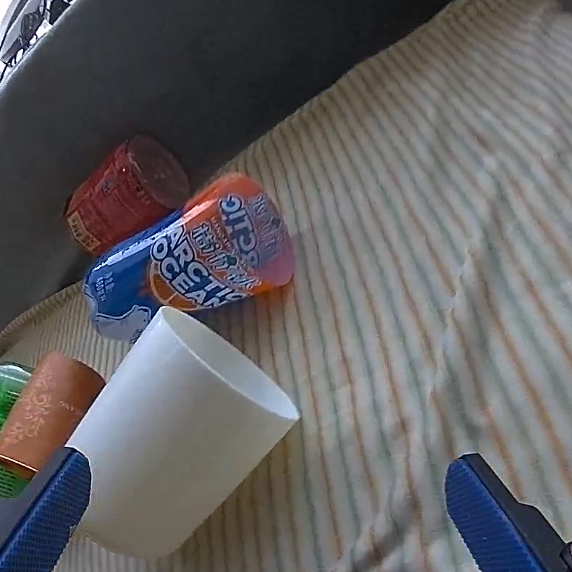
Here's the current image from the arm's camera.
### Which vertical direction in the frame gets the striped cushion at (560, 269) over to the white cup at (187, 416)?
down

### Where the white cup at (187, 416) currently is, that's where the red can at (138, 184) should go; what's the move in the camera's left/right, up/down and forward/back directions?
0.073 meters to the right, 0.147 meters down and 0.181 meters back

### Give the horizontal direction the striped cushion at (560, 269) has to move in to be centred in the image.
left

